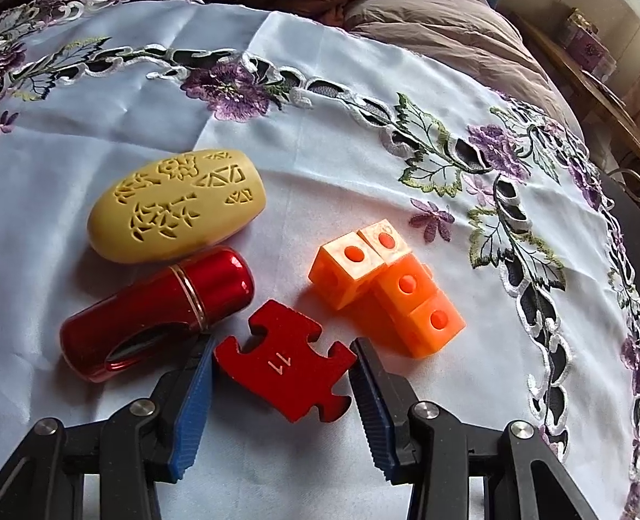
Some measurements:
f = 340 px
Prompt: Please tell me the depth of the point at 73,374 as seen from the camera. I need it in m. Leave out the unit.
Response: 0.09

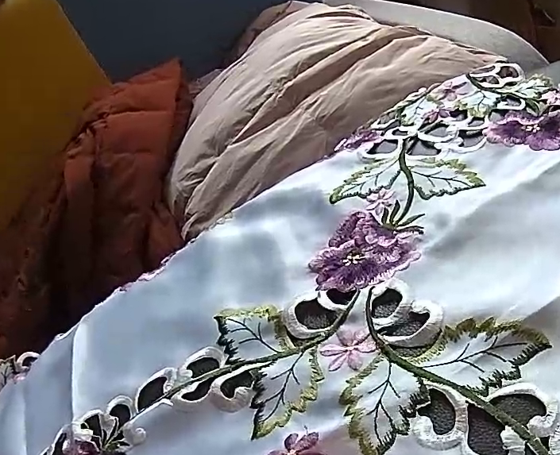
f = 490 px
Prompt: Please tell me the depth of the point at 80,241 as seen from the camera. I need it in m. Leave out the unit.
Response: 0.57

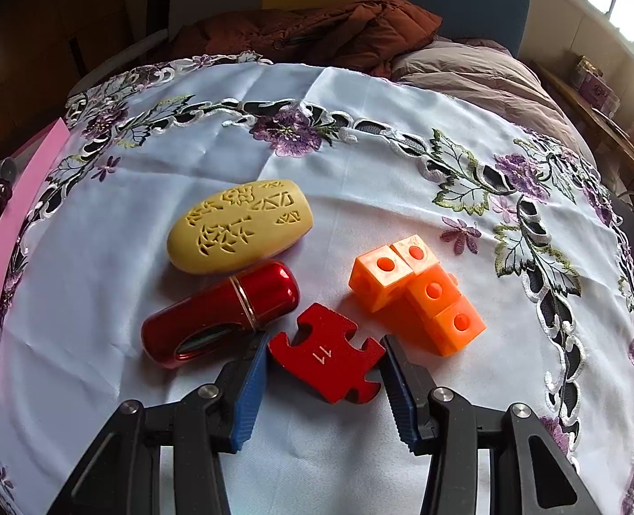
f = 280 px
Prompt: Please tell me the depth of the point at 227,49 as seen from the camera. I need it in m. Leave out the unit.
Response: 0.40

